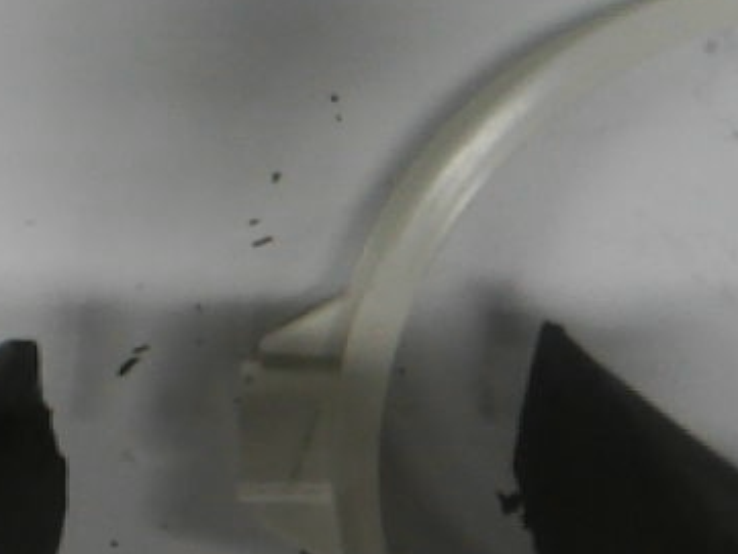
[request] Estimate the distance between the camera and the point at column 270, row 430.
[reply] 13.2 centimeters
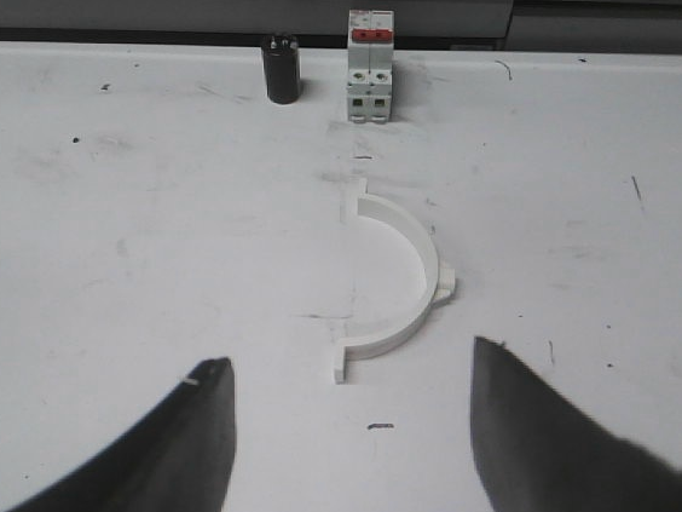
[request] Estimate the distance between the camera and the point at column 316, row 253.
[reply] 42.4 centimeters
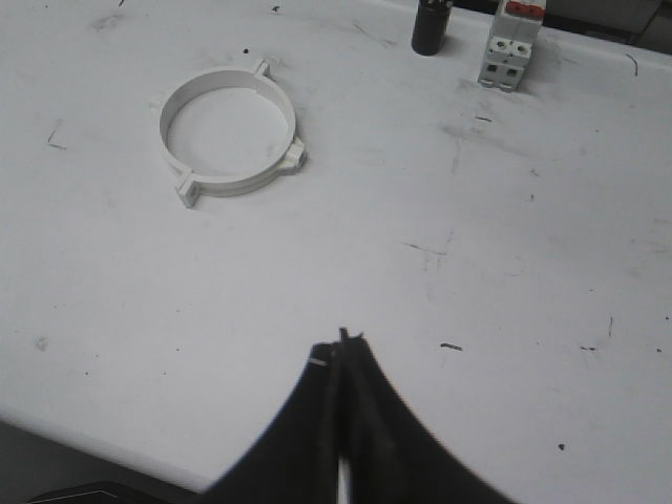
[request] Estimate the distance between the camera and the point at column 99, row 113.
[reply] 46.5 centimeters
